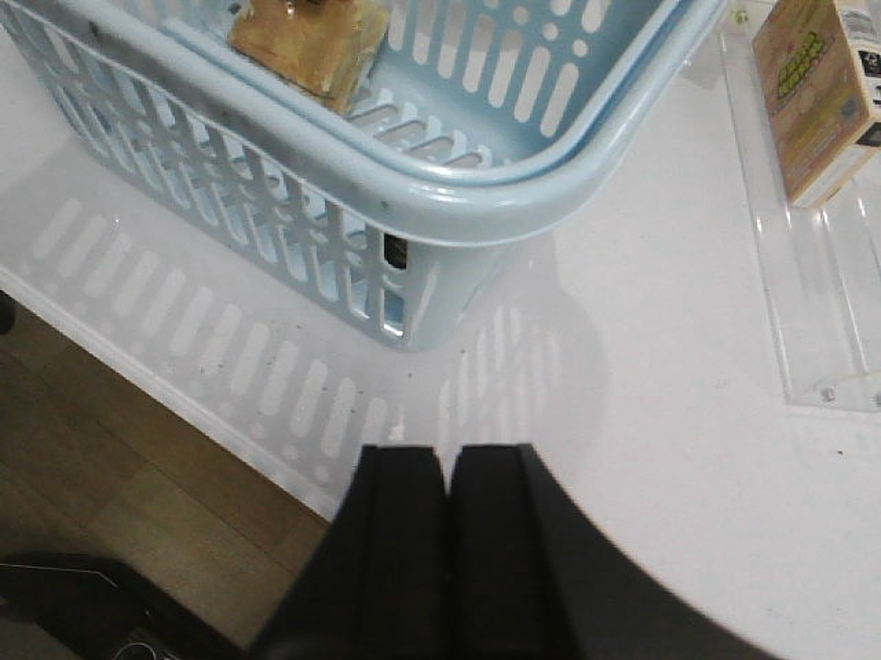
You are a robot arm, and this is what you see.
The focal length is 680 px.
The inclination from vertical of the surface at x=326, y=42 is 56 deg.
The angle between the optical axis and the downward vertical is 27 deg.
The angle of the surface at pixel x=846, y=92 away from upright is 1 deg.
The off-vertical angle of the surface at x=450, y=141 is 85 deg.
